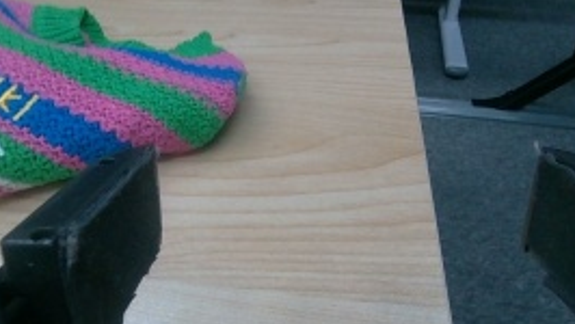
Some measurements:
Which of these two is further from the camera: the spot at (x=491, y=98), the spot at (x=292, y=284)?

spot at (x=491, y=98)

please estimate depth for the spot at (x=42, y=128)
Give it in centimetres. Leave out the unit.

18

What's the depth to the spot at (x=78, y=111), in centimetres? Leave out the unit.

18

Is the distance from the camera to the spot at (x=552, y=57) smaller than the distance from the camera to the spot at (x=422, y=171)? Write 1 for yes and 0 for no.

0

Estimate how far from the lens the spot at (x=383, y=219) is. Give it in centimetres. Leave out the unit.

18

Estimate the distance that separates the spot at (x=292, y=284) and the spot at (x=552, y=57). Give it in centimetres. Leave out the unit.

176

